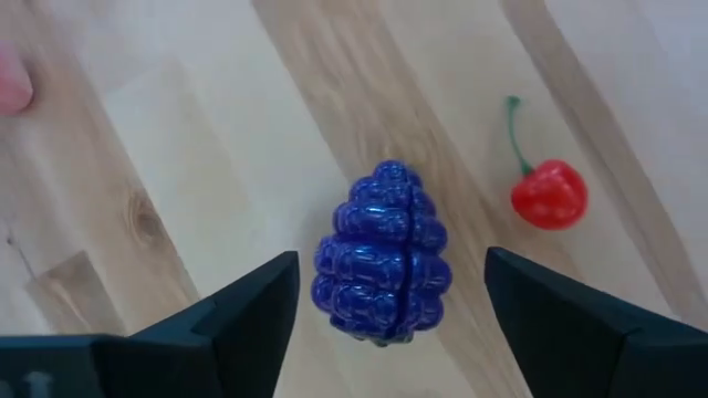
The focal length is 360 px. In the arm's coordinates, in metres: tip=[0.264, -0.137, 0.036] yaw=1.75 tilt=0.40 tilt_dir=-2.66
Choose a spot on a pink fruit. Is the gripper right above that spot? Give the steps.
Pink fruit: pixel (18, 83)
Where the gripper would land: (390, 263)
Error right in the image ≈ -0.174 m
Error up in the image ≈ 0.077 m
Image right, in the arm's axes = (cos(yaw), sin(yaw)) = (cos(1.75), sin(1.75)) = (-0.178, 0.984)
Image up, in the arm's axes = (-sin(yaw), cos(yaw)) = (-0.984, -0.178)
Move = error right × image right + error up × image up = -0.174 × (-0.178, 0.984) + 0.077 × (-0.984, -0.178) = (-0.045, -0.185) m
New position = tip + move = (0.264, -0.137) + (-0.045, -0.185) = (0.219, -0.322) m
Length of the move = √((-0.045)² + (-0.185)²) = 0.190 m
Lined up (within 0.02 m)? 0.190 ≥ 0.02, so no
